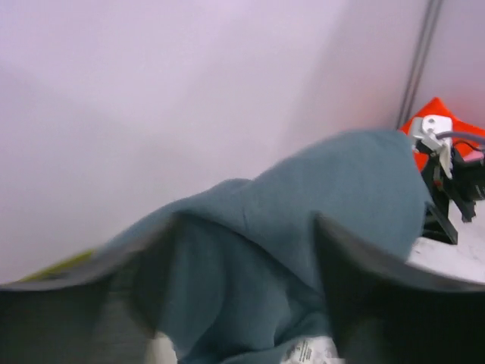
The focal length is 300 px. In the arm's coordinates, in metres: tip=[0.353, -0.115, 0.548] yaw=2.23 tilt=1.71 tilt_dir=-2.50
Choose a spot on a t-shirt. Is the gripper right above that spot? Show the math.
T-shirt: at (303, 220)
Spot straight below the gripper: (243, 220)
Offset right in the picture ≈ 0.031 m
Offset up in the picture ≈ 0.004 m
Picture right, in the arm's axes = (cos(yaw), sin(yaw)) = (cos(2.23), sin(2.23)) = (-0.612, 0.790)
Picture up, in the arm's axes = (-sin(yaw), cos(yaw)) = (-0.790, -0.612)
Move = offset right * picture right + offset up * picture up = 0.031 * (-0.612, 0.790) + 0.004 * (-0.790, -0.612) = (-0.022, 0.022) m
New position = tip + move = (0.353, -0.115) + (-0.022, 0.022) = (0.331, -0.093) m
Length of the move = sqrt((-0.022)^2 + 0.022^2) = 0.031 m
Lined up (within 0.02 m)? 0.031 >= 0.02, so no
